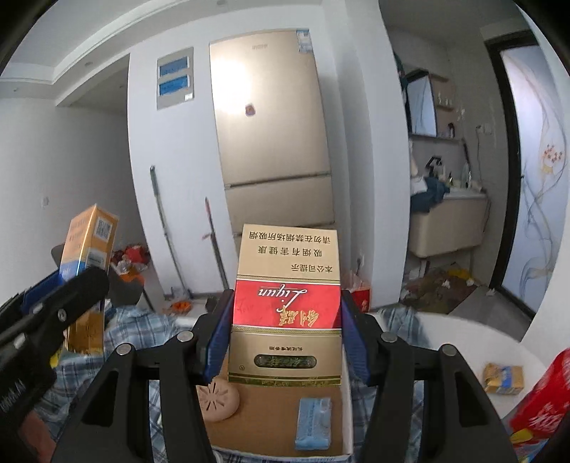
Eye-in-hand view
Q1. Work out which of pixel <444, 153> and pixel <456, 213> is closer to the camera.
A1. pixel <456, 213>

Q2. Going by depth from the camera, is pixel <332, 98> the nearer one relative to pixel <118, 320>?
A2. No.

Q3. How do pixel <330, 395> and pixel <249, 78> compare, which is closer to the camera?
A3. pixel <330, 395>

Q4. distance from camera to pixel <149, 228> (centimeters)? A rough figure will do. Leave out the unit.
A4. 159

